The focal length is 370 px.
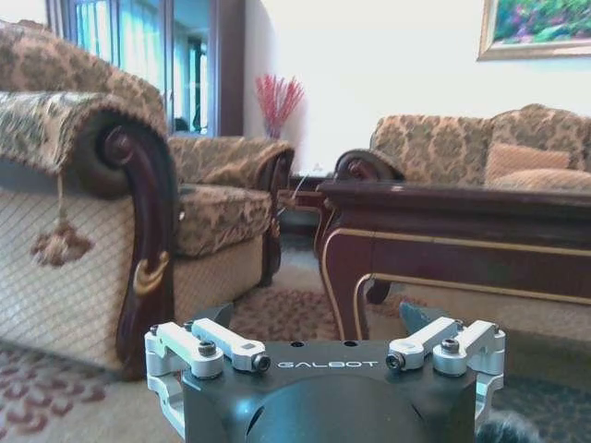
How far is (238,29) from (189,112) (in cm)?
77.7

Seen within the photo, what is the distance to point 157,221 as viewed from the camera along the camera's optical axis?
0.89 meters

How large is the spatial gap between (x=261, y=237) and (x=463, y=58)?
6.862ft

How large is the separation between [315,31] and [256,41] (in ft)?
1.68

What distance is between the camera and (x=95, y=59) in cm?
141.8

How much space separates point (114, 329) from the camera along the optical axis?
2.717ft

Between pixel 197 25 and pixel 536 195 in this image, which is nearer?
pixel 536 195

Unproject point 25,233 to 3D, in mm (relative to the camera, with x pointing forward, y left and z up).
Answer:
(915, 688, -16)

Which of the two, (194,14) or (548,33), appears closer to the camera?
(548,33)

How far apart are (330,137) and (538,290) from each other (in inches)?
94.21

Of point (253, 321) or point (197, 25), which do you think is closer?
point (253, 321)

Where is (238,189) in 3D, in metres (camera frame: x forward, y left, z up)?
(1.362, 0.216, 0.138)

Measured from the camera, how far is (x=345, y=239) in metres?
0.81

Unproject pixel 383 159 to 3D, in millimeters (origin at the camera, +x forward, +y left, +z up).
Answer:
(1980, -475, 368)

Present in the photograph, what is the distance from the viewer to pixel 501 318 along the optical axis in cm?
139.7

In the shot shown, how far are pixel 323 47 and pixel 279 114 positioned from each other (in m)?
0.64

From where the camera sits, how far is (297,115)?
2995mm

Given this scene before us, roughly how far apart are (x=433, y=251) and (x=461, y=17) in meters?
2.52

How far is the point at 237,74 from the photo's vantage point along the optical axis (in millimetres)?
2974

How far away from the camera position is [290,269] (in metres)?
2.00

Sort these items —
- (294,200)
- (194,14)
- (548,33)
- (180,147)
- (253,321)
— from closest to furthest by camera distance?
(253,321), (180,147), (294,200), (548,33), (194,14)

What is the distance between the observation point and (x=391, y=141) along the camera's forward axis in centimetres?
250.0

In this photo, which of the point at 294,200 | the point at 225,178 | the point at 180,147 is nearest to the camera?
the point at 225,178
